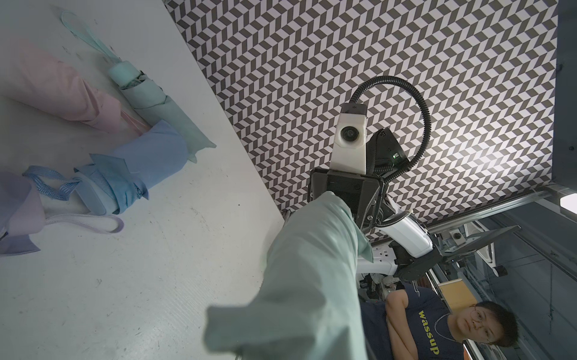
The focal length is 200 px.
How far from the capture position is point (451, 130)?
681mm

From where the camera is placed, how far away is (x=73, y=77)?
0.807 feet

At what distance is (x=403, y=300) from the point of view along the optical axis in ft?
3.207

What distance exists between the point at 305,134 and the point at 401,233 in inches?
17.64

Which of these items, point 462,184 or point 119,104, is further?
point 462,184

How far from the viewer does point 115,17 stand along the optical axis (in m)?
0.383

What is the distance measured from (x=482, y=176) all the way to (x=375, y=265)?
571 millimetres

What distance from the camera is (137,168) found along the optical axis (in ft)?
0.860

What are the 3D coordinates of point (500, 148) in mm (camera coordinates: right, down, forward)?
(672, -148, 696)

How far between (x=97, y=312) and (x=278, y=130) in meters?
0.618

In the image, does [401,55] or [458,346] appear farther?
[458,346]

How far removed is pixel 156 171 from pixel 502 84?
92.1 cm

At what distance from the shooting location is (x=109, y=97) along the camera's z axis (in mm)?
285

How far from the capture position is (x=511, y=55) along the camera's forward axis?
0.579 metres

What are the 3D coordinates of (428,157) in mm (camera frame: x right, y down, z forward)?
(443, -122, 729)

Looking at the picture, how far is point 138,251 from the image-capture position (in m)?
0.288

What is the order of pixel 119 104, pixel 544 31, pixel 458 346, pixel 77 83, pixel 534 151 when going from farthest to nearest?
pixel 458 346 > pixel 534 151 > pixel 544 31 > pixel 119 104 > pixel 77 83

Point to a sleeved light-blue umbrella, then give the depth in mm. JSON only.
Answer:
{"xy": [109, 187], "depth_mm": 240}
